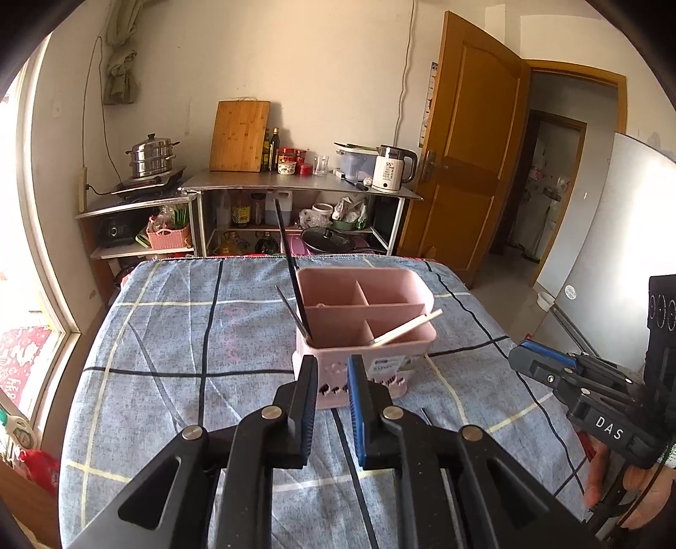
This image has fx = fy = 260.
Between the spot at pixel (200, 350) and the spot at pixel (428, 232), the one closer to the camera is the spot at pixel (200, 350).
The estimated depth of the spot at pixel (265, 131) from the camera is 125.1 centimeters.
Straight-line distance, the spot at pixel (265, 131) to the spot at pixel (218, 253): 76.5 centimeters.
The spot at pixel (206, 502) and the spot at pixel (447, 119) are 161.8 centimeters apart.
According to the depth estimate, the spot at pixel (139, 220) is 104.6 centimeters from the camera.
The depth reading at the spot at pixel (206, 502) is 4.9 centimeters.
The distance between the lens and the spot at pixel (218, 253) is 136.0 centimeters.
